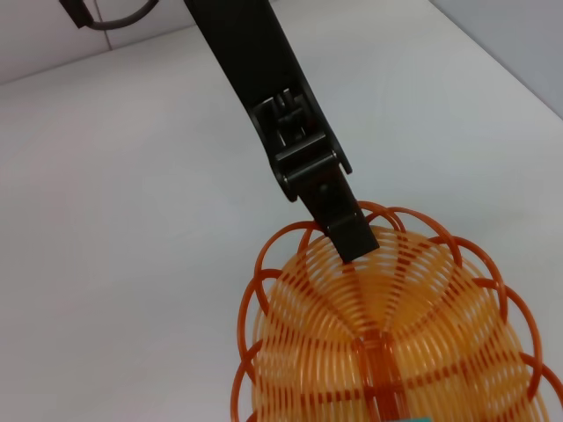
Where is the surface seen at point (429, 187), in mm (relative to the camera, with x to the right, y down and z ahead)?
(144, -16, 485)

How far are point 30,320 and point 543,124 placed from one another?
0.492 meters

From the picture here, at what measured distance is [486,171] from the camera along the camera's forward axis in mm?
496

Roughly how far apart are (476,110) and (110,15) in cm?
40.1

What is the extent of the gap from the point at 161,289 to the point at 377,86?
0.298m

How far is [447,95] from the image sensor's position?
550mm

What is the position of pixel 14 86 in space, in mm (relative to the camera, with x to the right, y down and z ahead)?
(-264, -125, 576)

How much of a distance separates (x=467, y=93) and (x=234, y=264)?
11.49 inches

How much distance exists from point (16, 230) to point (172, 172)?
14.7 centimetres

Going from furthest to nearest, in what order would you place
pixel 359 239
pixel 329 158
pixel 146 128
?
pixel 146 128 > pixel 359 239 > pixel 329 158

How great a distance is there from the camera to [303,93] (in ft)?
0.608

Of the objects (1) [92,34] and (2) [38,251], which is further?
(1) [92,34]

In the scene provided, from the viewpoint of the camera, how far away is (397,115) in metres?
0.537

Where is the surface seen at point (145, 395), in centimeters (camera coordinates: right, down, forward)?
(-9.1, 14.3, 41.4)

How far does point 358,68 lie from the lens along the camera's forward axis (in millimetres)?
577

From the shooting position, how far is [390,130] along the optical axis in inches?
20.70

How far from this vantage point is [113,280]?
462 millimetres

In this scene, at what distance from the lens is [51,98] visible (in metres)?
0.568

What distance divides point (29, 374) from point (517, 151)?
1.509 feet

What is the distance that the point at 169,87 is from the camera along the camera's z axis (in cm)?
56.9

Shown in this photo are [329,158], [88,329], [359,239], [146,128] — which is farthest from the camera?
[146,128]

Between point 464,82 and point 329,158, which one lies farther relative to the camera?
point 464,82

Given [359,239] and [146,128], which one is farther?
[146,128]
